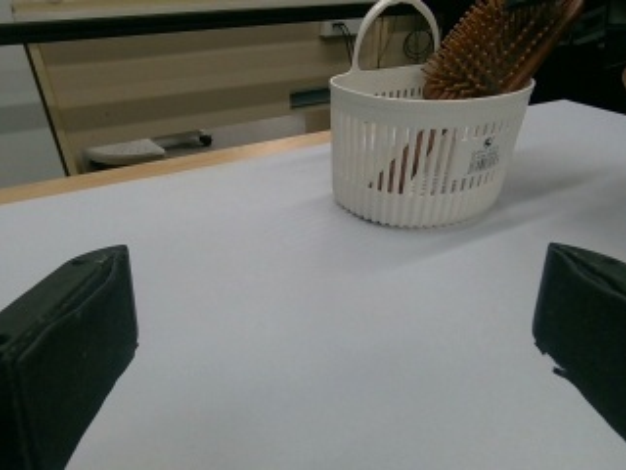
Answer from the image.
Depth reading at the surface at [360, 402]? 0.201 m
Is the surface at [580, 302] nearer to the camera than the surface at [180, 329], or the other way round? the surface at [580, 302]
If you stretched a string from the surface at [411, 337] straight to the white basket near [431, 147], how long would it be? 0.132 m
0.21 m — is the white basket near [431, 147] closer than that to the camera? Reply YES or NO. NO
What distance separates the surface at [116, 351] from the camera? 0.080 m
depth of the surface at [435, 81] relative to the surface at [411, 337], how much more 0.125 m
